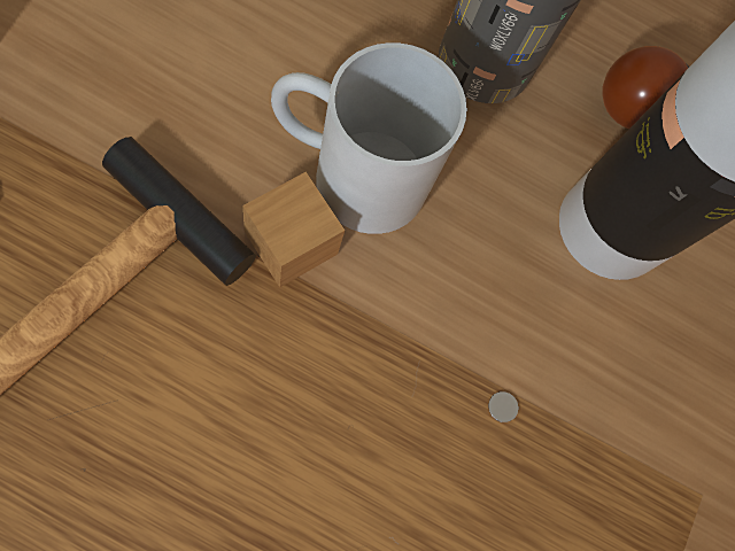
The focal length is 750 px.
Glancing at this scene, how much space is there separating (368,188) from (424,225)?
82mm

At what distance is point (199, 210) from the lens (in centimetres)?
45.2

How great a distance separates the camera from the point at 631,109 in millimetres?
502

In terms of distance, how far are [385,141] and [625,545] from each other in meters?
0.295

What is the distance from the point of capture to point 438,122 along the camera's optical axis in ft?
1.485

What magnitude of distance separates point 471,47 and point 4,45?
0.313 meters

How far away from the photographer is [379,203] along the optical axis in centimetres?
44.2

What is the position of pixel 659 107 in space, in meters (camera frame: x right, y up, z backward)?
(0.150, 0.086, -0.388)

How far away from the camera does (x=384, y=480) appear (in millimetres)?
444

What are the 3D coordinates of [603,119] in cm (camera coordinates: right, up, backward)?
(16.9, 11.1, -54.0)

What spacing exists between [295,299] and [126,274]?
4.08 inches

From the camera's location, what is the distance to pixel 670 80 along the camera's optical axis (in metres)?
0.490

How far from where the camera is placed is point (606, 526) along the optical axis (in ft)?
1.488

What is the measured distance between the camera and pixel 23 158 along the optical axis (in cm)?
47.2

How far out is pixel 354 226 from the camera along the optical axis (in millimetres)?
484

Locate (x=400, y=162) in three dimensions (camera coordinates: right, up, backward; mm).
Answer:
(17, 60, -394)

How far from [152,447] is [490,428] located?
20.4cm
